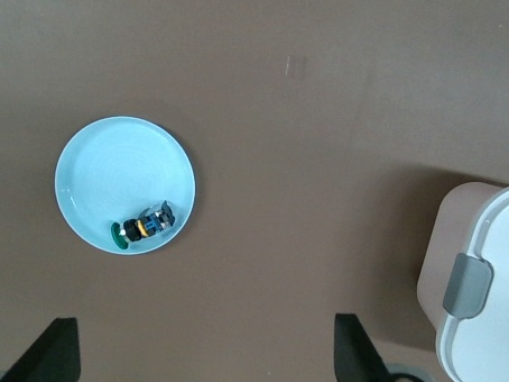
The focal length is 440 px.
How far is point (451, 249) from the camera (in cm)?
47.9
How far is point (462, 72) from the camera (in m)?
0.558
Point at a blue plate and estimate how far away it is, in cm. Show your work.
Position in the image: (105, 172)
Edges: (54, 185), (195, 185)
Apparent size = 195 − 54 = 141 px
Real size ≈ 18.9 cm
Depth = focal length × real size / apparent size = 440 × 18.9 / 141 = 59.0 cm
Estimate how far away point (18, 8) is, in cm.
55.7
